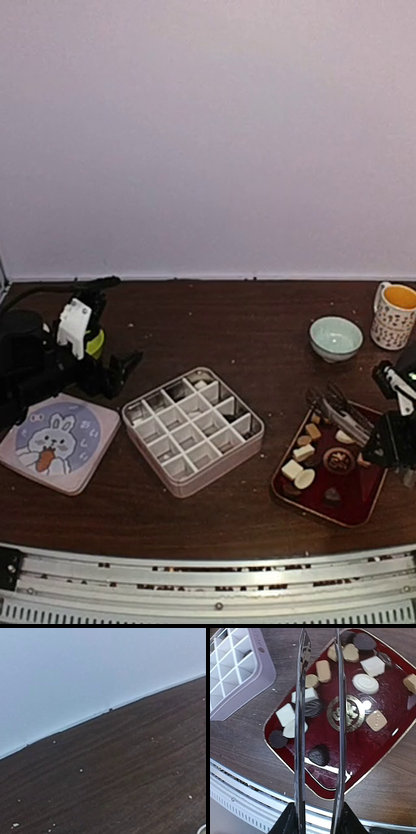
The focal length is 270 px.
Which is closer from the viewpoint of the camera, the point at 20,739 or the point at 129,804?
the point at 129,804

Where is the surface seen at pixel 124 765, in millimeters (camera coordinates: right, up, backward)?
(35, -56, -427)

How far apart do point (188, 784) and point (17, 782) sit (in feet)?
0.906

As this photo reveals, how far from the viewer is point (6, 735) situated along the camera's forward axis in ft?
1.682

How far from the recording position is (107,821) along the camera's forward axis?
0.335m

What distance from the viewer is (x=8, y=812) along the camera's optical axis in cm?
37.2

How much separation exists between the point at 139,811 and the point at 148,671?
1.297 feet

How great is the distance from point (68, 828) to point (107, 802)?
66 millimetres

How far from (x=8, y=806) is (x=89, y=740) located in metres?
0.195

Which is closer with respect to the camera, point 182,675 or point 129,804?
point 129,804

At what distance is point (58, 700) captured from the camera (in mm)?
545

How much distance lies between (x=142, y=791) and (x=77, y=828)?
10.8cm

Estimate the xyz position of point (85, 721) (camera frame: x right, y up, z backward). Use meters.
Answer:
(-0.037, 0.020, -0.569)

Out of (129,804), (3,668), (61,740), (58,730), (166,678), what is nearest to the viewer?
(129,804)

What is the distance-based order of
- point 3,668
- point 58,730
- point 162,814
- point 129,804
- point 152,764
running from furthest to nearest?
point 58,730 > point 3,668 > point 152,764 > point 129,804 > point 162,814

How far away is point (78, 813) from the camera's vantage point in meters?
0.355

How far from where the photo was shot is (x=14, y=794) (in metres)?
0.404

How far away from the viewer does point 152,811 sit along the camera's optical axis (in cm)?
33.9

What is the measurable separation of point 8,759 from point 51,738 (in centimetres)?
9.5

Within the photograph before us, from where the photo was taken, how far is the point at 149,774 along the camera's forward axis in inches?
15.80

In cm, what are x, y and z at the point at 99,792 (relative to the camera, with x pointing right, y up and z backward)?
(-0.5, -9.0, -38.3)

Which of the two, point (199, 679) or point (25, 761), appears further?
point (199, 679)

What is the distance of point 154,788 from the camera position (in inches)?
14.71
